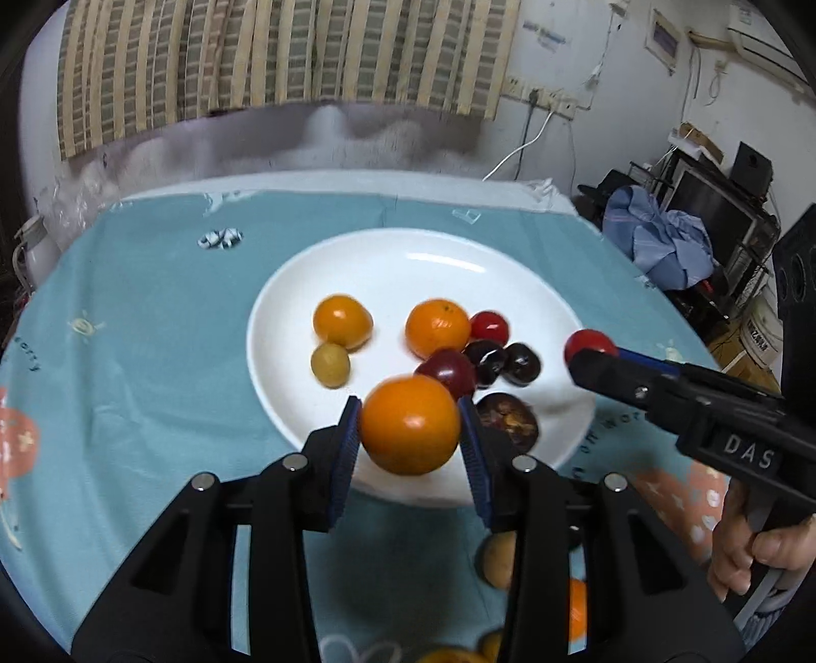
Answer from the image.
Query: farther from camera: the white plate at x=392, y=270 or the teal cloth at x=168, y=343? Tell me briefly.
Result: The white plate sits farther back.
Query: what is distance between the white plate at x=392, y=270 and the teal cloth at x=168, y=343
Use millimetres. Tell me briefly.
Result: Approximately 208 mm.
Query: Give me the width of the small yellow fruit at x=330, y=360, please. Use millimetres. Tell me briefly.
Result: Something like 25 mm.
